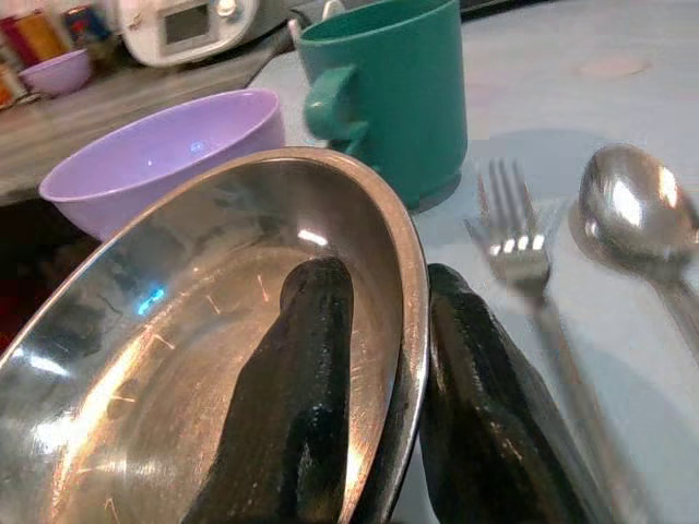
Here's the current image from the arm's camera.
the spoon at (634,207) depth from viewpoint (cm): 16.1
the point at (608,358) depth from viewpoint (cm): 13.7
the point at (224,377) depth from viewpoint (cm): 15.3
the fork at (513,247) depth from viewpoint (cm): 18.2
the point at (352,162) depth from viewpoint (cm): 12.4
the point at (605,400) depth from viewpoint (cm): 12.7
